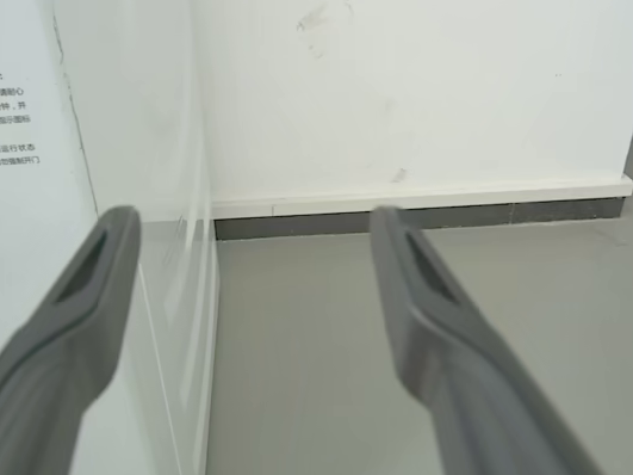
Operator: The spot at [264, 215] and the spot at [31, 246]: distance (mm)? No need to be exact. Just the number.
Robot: 719
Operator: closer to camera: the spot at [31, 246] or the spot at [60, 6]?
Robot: spot at [60, 6]
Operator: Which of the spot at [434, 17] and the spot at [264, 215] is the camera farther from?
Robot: spot at [264, 215]
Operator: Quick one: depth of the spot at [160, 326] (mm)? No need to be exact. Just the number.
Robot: 429
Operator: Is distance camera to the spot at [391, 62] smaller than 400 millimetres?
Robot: nope
